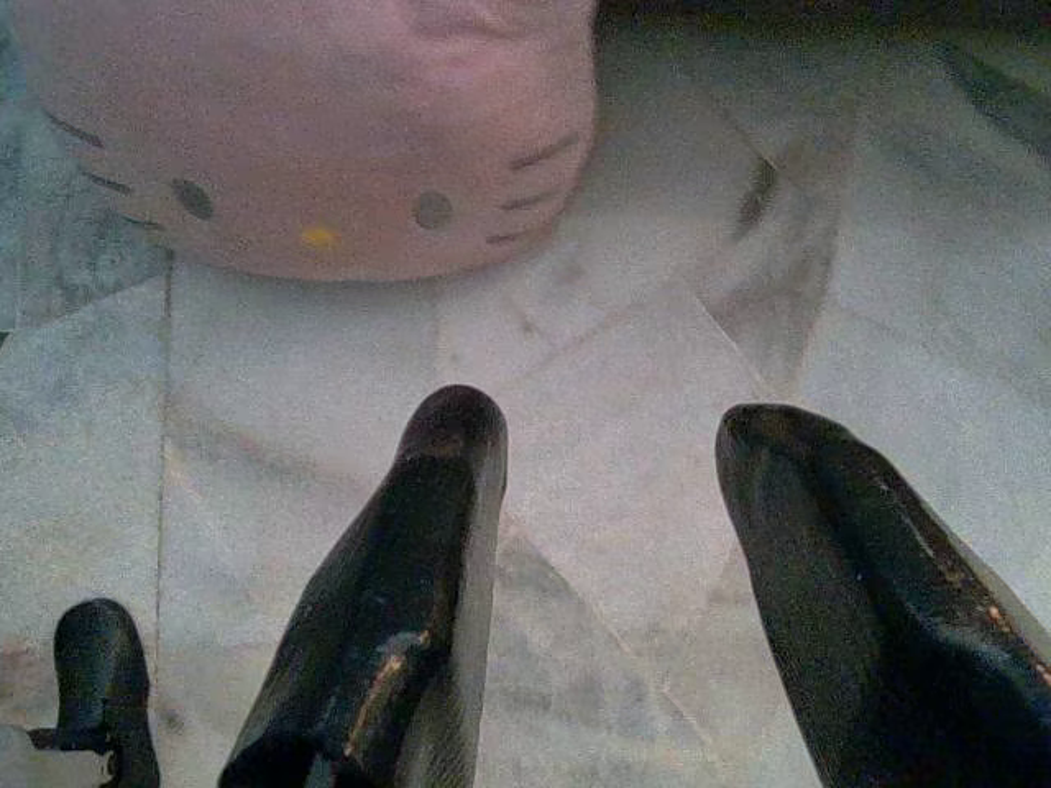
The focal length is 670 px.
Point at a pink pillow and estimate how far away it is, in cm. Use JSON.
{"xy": [283, 138], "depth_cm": 46.4}
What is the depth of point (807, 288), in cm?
70.5
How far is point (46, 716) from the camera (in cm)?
60.7
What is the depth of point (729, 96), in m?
0.762
